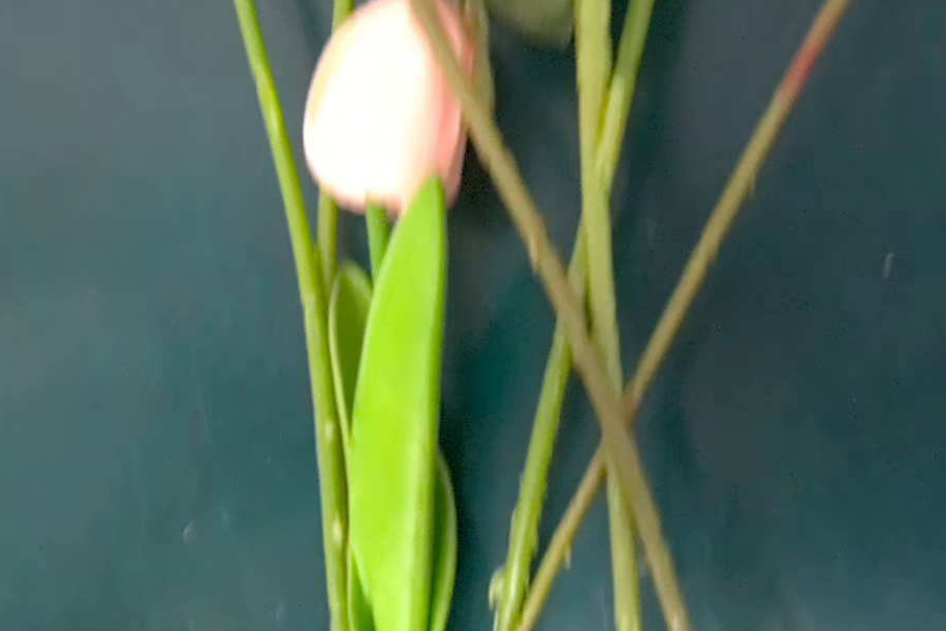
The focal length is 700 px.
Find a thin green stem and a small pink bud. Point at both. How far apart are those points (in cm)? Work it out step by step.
Thin green stem: at (280, 157), depth ≈ 18.2 cm
Small pink bud: at (384, 126), depth ≈ 14.6 cm
Gap across the image ≈ 3.5 cm
Depth gap = 18.2 - 14.6 = 3.6 cm
Distance = sqrt(gap across the image^2 + depth gap^2) = sqrt(3.5^2 + 3.6^2) = 5.0 cm
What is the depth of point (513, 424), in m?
0.163
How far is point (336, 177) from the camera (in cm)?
15.0
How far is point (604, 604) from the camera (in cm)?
15.4
